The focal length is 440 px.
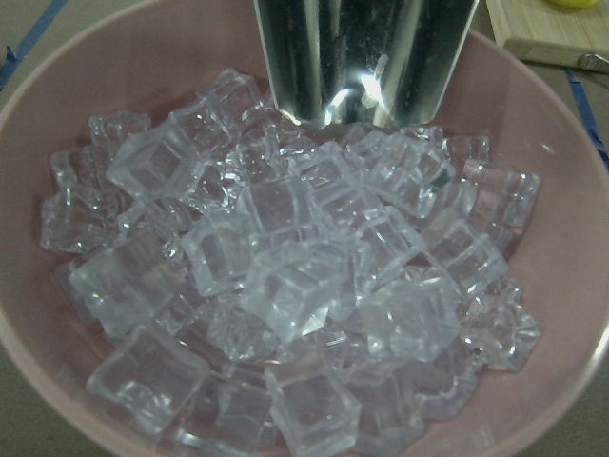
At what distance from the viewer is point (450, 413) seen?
147 millimetres

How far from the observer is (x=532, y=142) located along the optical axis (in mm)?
192

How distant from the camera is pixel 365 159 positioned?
198mm

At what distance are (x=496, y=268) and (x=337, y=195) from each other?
70 millimetres

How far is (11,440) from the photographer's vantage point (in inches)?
6.97

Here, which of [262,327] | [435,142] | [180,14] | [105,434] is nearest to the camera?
[105,434]

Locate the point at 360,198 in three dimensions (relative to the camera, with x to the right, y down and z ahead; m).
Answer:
(0.023, -0.014, 0.187)

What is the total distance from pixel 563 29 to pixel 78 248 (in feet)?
1.25

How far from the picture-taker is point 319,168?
0.19 meters

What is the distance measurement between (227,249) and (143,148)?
0.178 ft

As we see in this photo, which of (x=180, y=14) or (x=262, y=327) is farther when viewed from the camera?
(x=180, y=14)

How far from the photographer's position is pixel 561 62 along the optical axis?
1.138 feet

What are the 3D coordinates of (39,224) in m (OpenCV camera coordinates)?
(-0.091, -0.002, 0.151)

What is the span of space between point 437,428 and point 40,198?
155 mm

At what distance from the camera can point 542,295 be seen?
0.552ft

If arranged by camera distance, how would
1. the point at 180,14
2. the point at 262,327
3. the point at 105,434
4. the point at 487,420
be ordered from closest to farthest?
the point at 105,434 → the point at 487,420 → the point at 262,327 → the point at 180,14

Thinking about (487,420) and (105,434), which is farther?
(487,420)

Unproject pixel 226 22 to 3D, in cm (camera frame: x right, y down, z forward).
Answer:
(-3.5, -9.4, 19.9)

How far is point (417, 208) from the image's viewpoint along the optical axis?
0.19 meters

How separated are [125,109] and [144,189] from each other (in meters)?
0.04

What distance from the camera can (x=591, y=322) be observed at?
141 millimetres

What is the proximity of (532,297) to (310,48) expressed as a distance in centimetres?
12.6

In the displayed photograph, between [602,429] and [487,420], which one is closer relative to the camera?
[487,420]
